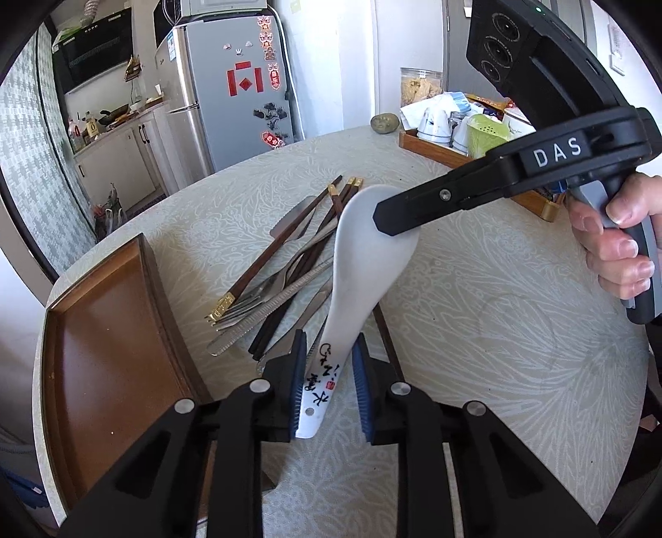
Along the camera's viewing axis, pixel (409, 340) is 6.1 inches out.
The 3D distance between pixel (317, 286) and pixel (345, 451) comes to 4.7 inches.
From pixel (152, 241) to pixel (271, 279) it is 7.6 inches.
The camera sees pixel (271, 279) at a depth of 7.8 inches.
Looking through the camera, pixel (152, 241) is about 10.3 inches away.
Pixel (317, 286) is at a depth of 7.6 inches.
